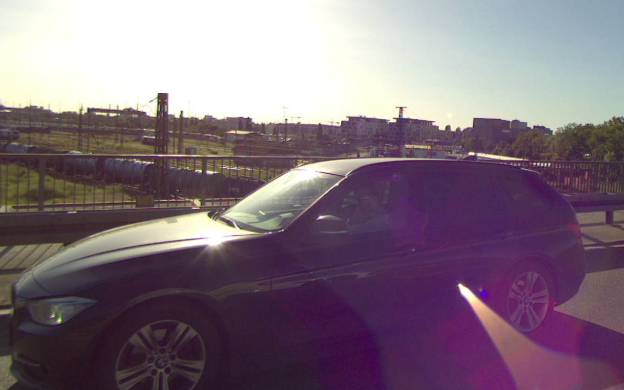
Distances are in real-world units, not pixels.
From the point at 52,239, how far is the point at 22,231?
1303 mm

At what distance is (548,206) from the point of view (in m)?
4.43

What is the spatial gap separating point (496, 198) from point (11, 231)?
15.7 ft

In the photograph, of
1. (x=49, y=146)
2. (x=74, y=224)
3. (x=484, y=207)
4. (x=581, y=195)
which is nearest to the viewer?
(x=484, y=207)

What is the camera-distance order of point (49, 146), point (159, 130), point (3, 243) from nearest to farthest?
1. point (3, 243)
2. point (49, 146)
3. point (159, 130)

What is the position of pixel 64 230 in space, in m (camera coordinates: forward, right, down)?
(6.01, -2.55, 0.34)

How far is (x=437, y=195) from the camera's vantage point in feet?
14.3

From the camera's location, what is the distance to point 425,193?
3901mm

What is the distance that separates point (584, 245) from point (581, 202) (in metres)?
0.37

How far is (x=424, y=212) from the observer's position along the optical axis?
12.5 feet

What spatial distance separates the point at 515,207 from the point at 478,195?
38 centimetres

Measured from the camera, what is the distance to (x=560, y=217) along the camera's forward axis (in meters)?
4.42

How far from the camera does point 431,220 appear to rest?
3.78 metres

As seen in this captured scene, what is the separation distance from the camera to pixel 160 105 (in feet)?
85.1

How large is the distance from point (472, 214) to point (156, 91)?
23.6m

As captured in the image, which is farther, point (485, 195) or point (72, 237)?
point (72, 237)

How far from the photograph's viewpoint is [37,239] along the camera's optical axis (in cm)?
706

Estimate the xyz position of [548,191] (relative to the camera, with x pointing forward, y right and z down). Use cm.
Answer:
(446, 209, -2)

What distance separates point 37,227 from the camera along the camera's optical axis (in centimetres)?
591

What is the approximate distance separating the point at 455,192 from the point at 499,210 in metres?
0.43

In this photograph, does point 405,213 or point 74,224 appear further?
point 74,224

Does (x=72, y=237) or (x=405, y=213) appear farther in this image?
(x=72, y=237)

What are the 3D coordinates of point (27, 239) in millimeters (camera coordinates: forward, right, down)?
(7042, -3406, 500)
